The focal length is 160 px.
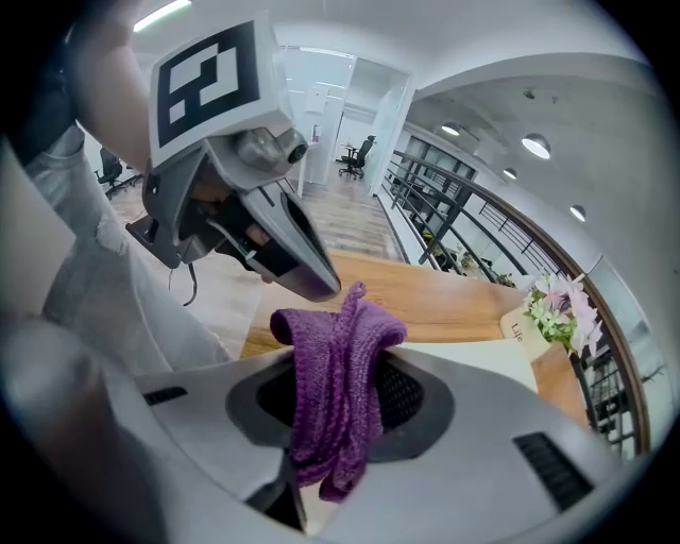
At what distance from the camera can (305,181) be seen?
2.90m

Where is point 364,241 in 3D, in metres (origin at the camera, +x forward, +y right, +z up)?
(1.872, 0.264, 0.286)

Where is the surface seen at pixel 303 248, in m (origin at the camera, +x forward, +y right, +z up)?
(0.103, -0.026, 0.012)

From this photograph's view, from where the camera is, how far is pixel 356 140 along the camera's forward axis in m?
3.92

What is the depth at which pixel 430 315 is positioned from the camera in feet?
0.84

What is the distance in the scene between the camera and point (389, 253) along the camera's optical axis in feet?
5.93

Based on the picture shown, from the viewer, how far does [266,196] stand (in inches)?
3.32

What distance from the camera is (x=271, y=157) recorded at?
0.08m

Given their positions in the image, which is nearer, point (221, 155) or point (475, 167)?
point (221, 155)

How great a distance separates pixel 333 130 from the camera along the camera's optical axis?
2.27m

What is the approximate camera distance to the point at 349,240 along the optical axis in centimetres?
182.0

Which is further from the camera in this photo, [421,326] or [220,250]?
[421,326]

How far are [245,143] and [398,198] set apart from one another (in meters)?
2.89

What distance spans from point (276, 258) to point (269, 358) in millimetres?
58

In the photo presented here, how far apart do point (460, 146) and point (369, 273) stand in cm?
614.4

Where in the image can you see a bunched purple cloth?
[334, 393]

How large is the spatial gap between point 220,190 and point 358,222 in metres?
2.20

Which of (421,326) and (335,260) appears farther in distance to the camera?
(335,260)
